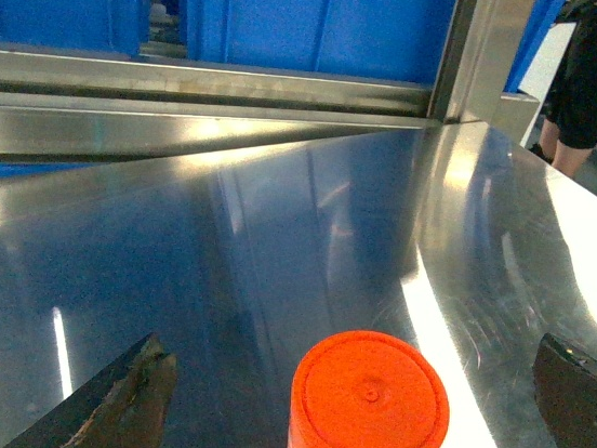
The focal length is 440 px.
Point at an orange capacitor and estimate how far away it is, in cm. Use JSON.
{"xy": [368, 400], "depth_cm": 11.1}
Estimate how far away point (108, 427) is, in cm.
7.4
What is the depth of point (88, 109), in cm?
37.7
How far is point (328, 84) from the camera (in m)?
0.48
